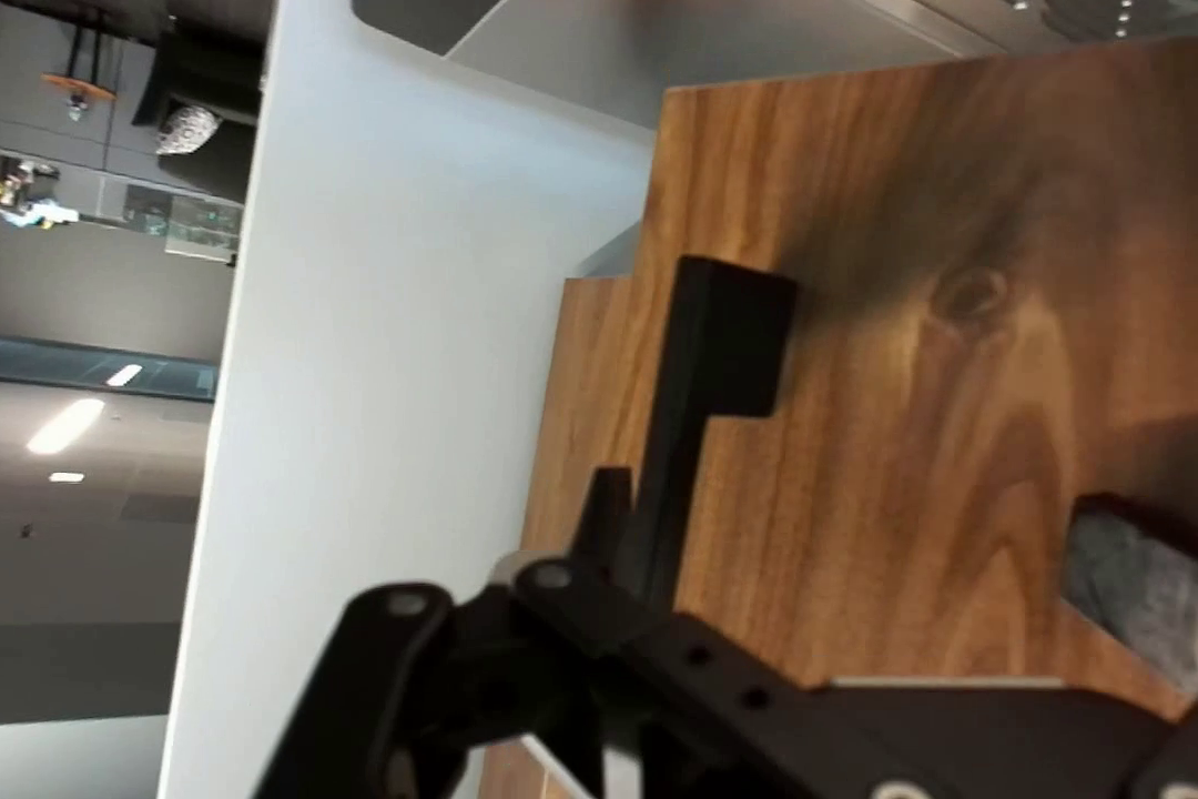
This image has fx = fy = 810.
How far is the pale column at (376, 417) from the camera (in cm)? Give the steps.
True span ≈ 30.8 cm
Opposite edges: (218, 394), (533, 441)
Apparent span = √((533 − 218)² + (441 − 394)²) = 318 px
Distance from the camera = focal length × true span ÷ apparent span = 810 × 30.8 ÷ 318 = 78.5 cm
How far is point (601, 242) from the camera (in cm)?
92.2
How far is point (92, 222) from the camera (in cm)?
541.0
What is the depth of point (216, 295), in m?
5.710
